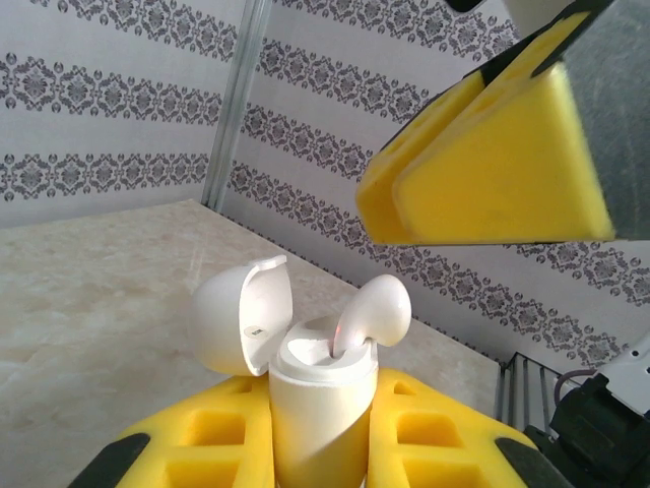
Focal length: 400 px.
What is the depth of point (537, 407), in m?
0.59
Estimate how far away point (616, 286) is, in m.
0.64
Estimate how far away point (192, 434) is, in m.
0.07
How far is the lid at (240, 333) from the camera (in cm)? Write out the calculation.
Actual size ≈ 2.2 cm
Edges: (240, 266), (240, 374)
Size in pixels = 374 − 266 = 108 px
Depth = focal length × actual size / size in pixels = 400 × 2.2 / 108 = 8.1 cm
